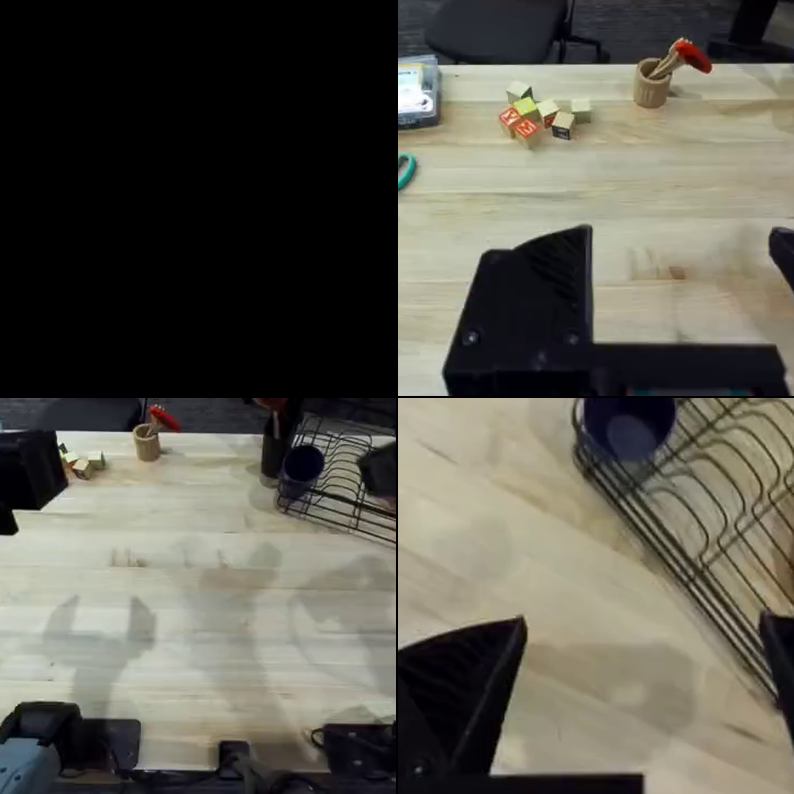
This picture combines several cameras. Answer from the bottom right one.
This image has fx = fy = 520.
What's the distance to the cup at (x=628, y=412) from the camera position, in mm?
Maybe 501mm.
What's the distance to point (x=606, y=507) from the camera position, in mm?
Maybe 516mm.
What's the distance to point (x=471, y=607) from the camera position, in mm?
Maybe 477mm.
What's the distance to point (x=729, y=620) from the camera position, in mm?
Maybe 535mm.
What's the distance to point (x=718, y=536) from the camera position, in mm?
Maybe 539mm.
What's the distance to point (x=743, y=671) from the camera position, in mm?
Maybe 531mm.
